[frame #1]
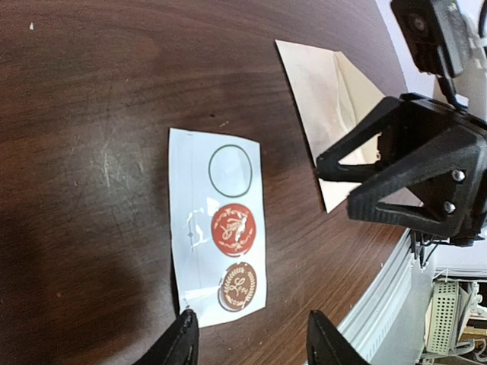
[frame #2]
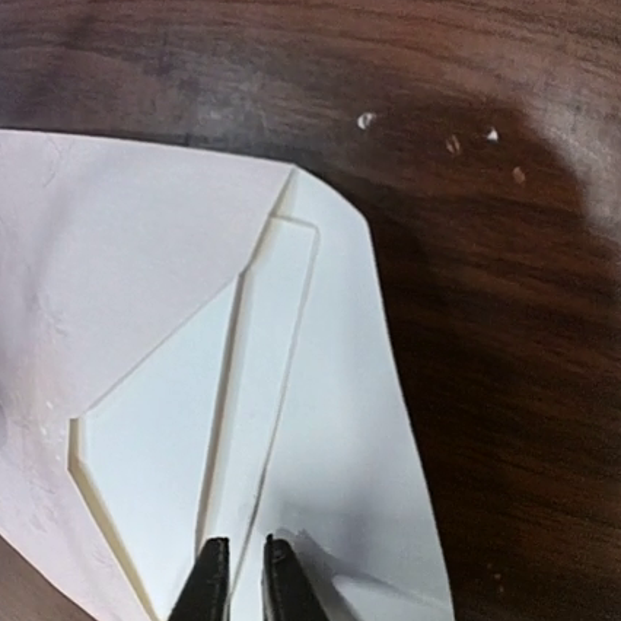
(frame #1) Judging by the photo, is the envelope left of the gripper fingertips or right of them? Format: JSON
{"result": "right"}
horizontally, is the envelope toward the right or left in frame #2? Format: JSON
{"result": "left"}
